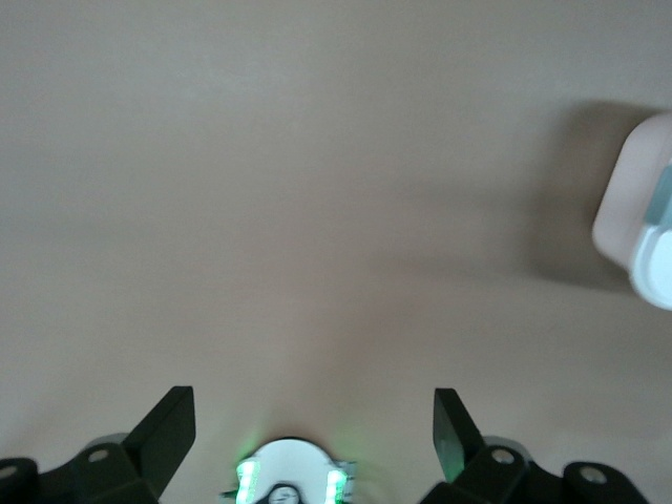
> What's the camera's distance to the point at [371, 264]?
about 57.7cm
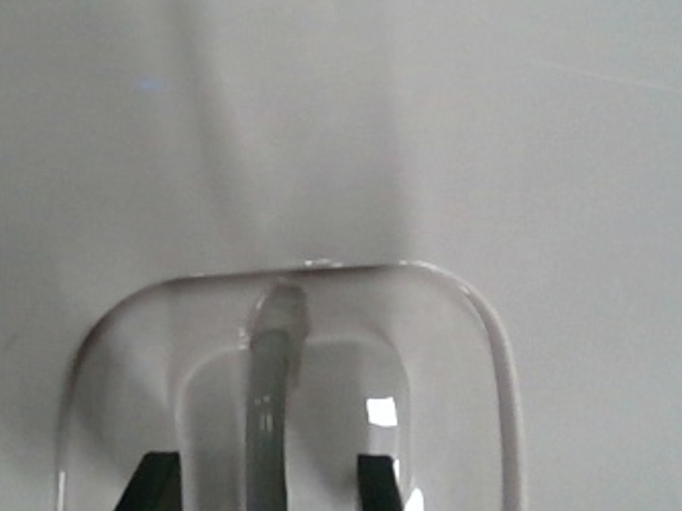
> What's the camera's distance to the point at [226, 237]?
about 22.4cm
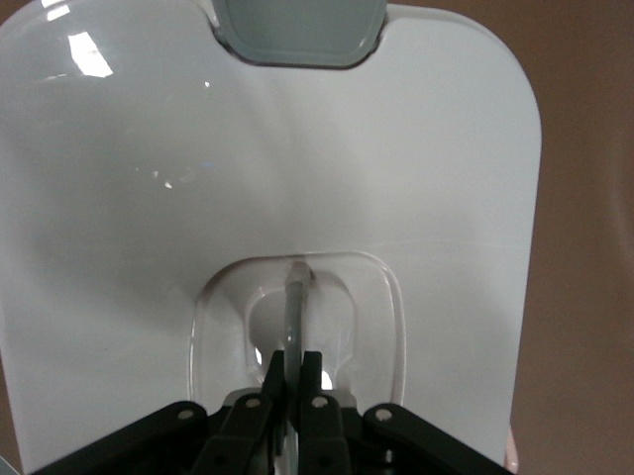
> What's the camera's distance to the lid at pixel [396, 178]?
about 21.6cm
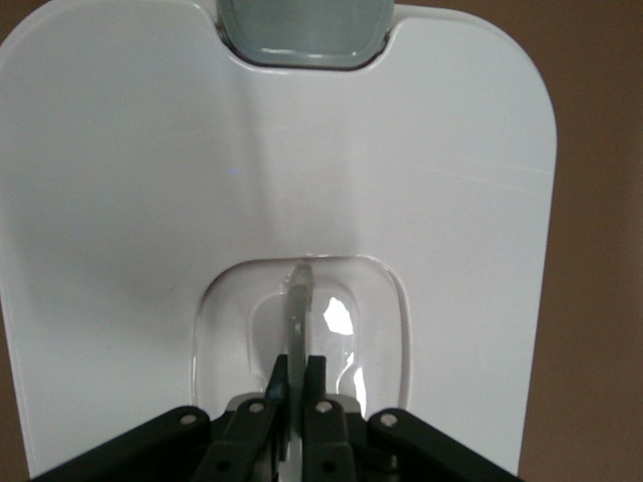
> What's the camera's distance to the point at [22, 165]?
about 19.8cm
